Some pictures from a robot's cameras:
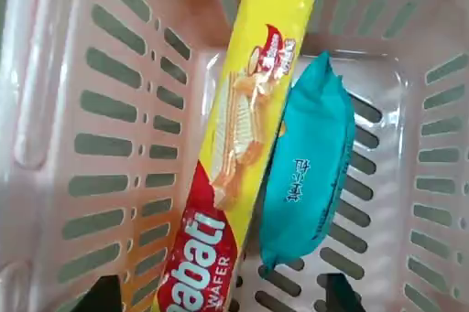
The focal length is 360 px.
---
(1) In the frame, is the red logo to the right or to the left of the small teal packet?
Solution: left
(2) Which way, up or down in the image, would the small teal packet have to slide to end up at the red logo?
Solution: down
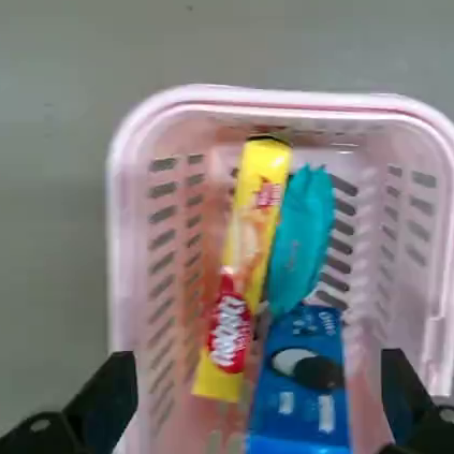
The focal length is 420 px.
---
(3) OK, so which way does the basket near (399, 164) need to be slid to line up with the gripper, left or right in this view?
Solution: left
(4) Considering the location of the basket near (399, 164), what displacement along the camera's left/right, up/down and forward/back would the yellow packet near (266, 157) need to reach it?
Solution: 9.8 cm to the right; 0.2 cm down; 3.3 cm forward
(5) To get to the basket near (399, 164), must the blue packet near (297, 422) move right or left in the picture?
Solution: right
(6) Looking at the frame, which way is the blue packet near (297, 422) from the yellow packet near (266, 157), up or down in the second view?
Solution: down
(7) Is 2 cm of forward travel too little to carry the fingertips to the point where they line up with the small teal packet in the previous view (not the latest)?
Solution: yes
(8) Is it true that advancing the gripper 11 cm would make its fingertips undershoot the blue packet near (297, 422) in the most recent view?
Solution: no
